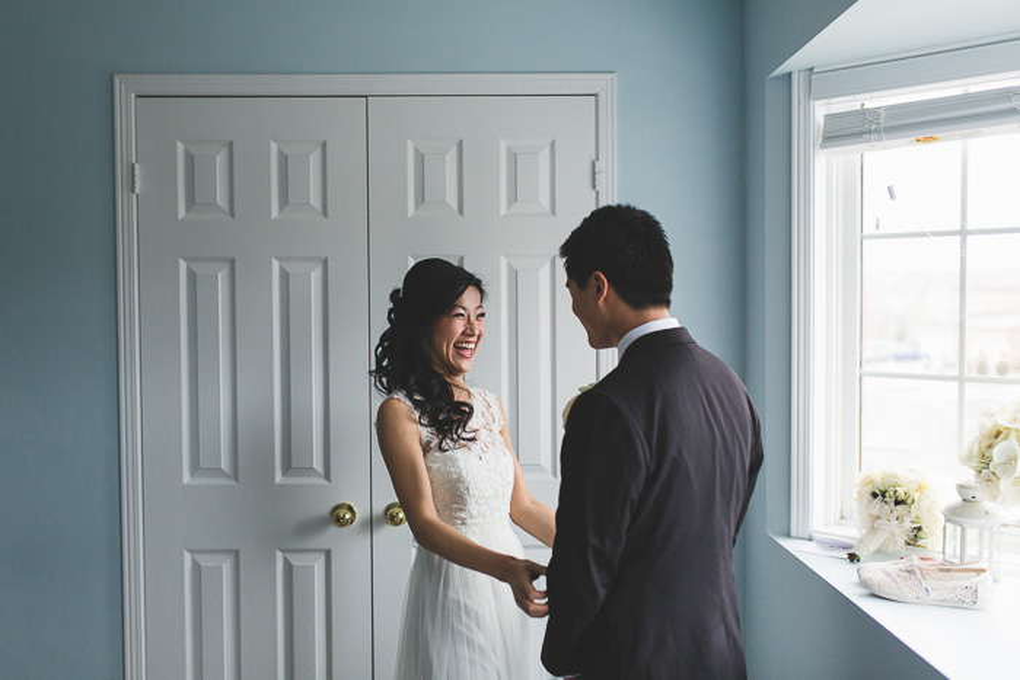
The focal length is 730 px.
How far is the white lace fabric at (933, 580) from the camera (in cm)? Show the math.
Endpoints: (856, 573), (992, 585)
True size ~ 29.3 cm
Apparent size = sqrt((992 - 856)**2 + (585 - 573)**2) = 137 px
Depth = focal length * true size / apparent size = 730 * 29.3 / 137 = 156.1 cm
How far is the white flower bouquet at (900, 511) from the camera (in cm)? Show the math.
Endpoints: (857, 516), (942, 516)
True size ~ 20.5 cm
Apparent size = 942 - 857 = 85 px
Depth = focal length * true size / apparent size = 730 * 20.5 / 85 = 176.1 cm
